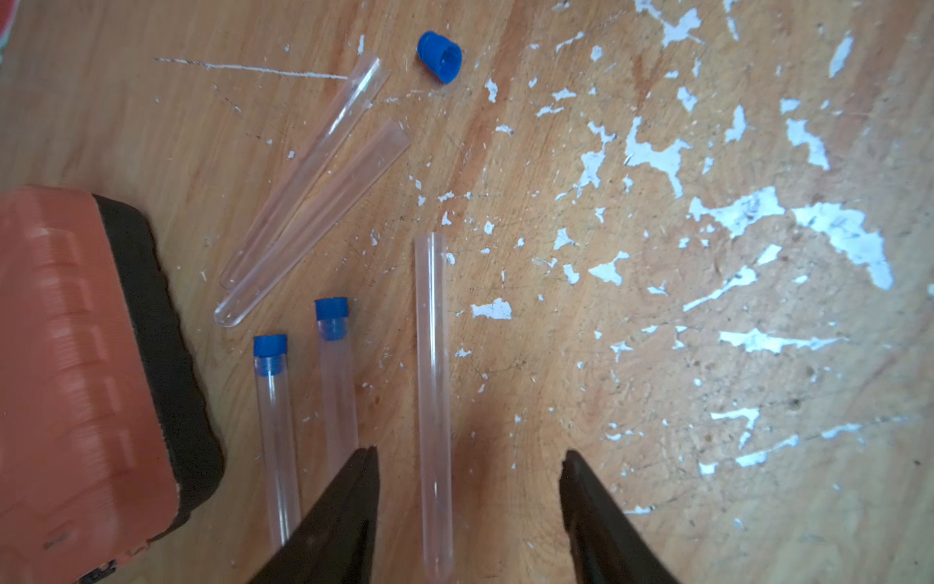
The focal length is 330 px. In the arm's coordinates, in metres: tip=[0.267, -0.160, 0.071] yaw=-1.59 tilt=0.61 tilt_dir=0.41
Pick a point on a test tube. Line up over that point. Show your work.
Test tube: pixel (332, 309)
Going straight down, the gripper lands at: (508, 408)
Gap right in the picture ~ -0.088 m
Gap up in the picture ~ 0.044 m
Picture right, in the arm's axes = (cos(yaw), sin(yaw)) = (cos(-1.59), sin(-1.59)) = (-0.019, -1.000)
Picture up, in the arm's axes = (-sin(yaw), cos(yaw)) = (1.000, -0.019)
Move = gap right * picture right + gap up * picture up = -0.088 * (-0.019, -1.000) + 0.044 * (1.000, -0.019) = (0.046, 0.087) m
Target = tip + move = (0.267, -0.160) + (0.046, 0.087) = (0.313, -0.073) m
Distance to move = sqrt(0.046**2 + 0.087**2) = 0.098 m
Lined up already (within 0.02 m)? 0.098 >= 0.02, so no
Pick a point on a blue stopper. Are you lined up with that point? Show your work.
Blue stopper: pixel (439, 53)
Going straight down, the gripper lands at: (508, 408)
Gap right in the picture ~ -0.029 m
Gap up in the picture ~ 0.157 m
Picture right, in the arm's axes = (cos(yaw), sin(yaw)) = (cos(-1.59), sin(-1.59)) = (-0.019, -1.000)
Picture up, in the arm's axes = (-sin(yaw), cos(yaw)) = (1.000, -0.019)
Move = gap right * picture right + gap up * picture up = -0.029 * (-0.019, -1.000) + 0.157 * (1.000, -0.019) = (0.158, 0.026) m
Target = tip + move = (0.267, -0.160) + (0.158, 0.026) = (0.425, -0.134) m
Distance to move = sqrt(0.158**2 + 0.026**2) = 0.160 m
Lined up (within 0.02 m)? 0.160 >= 0.02, so no
